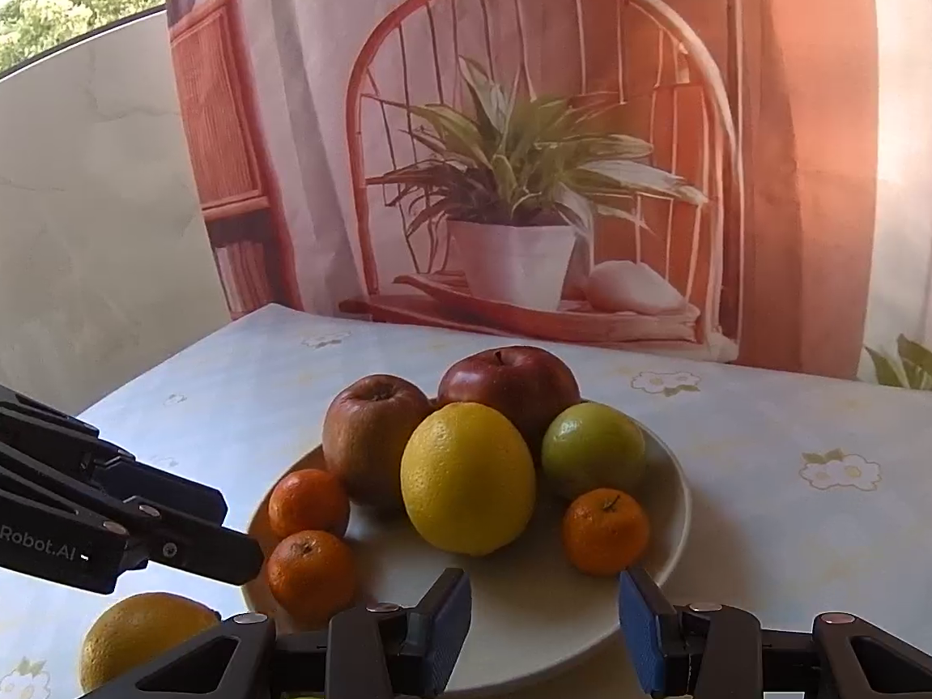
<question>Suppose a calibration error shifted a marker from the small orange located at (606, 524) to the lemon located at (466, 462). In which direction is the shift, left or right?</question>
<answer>Left</answer>
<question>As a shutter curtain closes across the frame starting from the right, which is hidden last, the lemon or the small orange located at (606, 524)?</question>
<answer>The lemon</answer>
